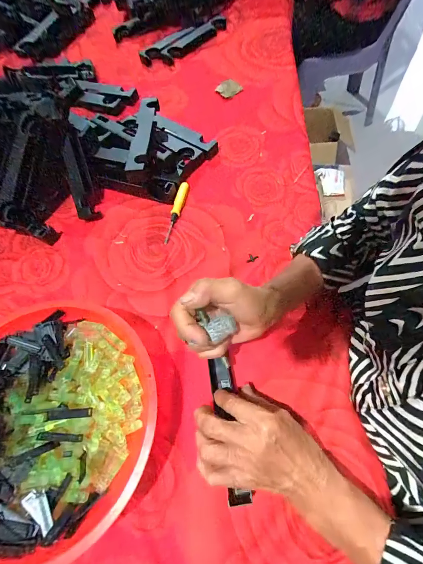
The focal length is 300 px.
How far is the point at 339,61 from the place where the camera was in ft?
3.308

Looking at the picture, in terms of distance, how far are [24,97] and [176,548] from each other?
2.870 ft

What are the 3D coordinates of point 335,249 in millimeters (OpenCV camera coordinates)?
(142, -37, 346)

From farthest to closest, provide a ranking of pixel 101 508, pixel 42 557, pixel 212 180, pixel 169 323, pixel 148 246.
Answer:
pixel 212 180, pixel 148 246, pixel 169 323, pixel 101 508, pixel 42 557

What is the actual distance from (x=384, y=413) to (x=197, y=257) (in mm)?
295

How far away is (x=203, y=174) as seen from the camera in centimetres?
54.3

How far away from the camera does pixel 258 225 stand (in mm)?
489

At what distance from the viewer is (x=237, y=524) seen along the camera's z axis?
11.99 inches

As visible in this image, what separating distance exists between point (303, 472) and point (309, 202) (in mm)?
389

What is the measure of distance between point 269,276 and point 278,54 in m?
0.626

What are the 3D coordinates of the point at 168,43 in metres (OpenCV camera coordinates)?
(-0.101, -0.563, 0.713)

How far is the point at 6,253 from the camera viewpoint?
19.90 inches

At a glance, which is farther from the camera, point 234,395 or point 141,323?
point 141,323

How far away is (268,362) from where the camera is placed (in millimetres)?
366

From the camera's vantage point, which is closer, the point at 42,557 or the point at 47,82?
the point at 42,557

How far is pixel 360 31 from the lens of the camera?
2.994 ft

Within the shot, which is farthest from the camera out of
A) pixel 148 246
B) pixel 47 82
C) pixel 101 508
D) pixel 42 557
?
pixel 47 82

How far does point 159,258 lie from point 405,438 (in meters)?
0.361

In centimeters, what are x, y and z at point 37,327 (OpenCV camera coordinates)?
(-20.6, 5.4, 35.9)

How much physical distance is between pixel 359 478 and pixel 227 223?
36.9 cm

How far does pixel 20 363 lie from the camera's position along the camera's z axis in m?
0.345

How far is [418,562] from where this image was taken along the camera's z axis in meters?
0.229

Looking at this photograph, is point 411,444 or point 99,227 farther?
point 99,227
